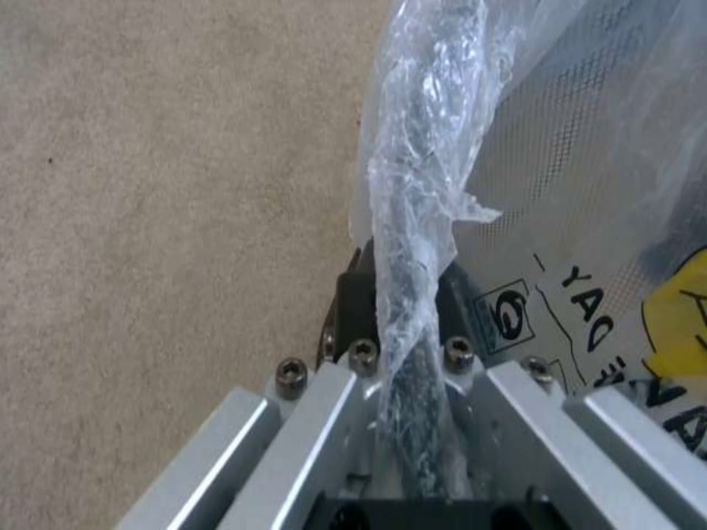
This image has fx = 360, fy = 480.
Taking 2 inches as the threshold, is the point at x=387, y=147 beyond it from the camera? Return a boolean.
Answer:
True
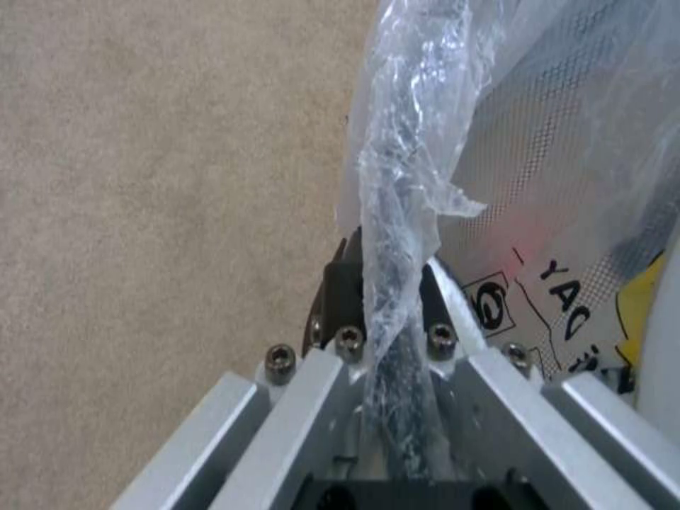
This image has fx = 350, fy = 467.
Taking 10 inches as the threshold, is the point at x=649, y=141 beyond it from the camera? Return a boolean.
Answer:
False
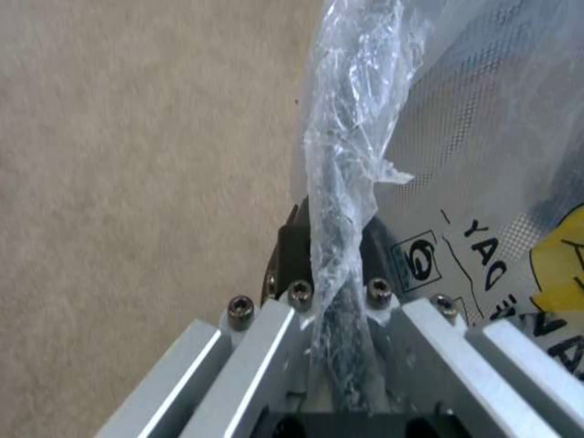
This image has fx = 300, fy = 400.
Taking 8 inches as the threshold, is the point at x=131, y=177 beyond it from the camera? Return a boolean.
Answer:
True
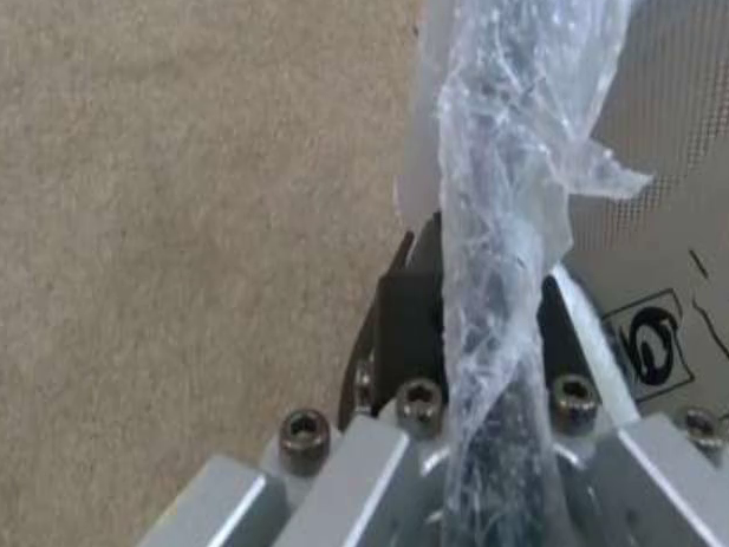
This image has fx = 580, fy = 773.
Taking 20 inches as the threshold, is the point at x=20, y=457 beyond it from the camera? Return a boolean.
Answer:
False
